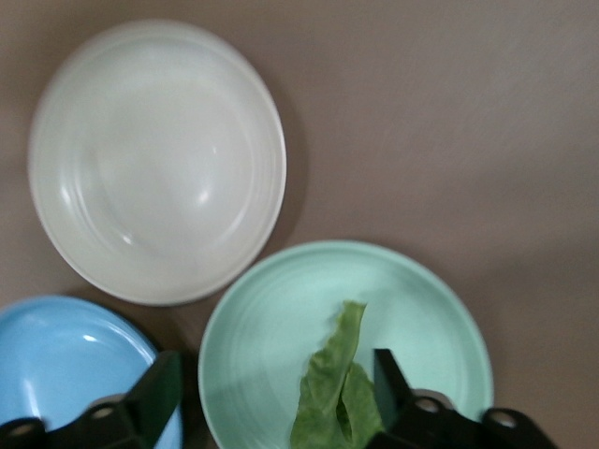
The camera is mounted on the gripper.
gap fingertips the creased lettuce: 11.3 centimetres.
